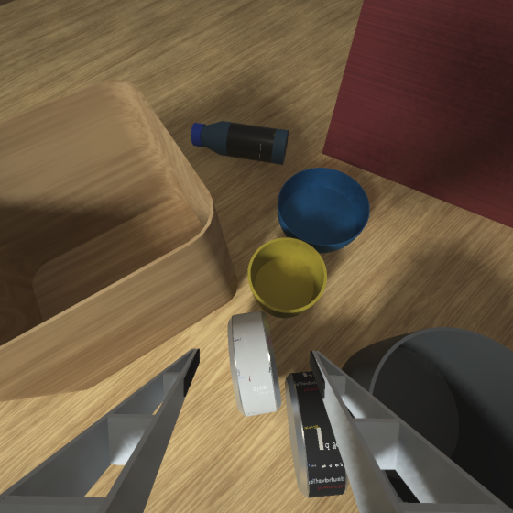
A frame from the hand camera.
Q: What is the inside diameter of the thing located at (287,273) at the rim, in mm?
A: 72
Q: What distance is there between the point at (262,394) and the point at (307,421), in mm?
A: 36
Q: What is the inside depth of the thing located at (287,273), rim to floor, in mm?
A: 43
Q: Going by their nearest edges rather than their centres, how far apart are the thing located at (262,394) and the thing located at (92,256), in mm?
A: 25
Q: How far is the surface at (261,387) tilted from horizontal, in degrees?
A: 29
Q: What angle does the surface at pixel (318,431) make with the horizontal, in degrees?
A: 7
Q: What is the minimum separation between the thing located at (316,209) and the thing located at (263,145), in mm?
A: 35
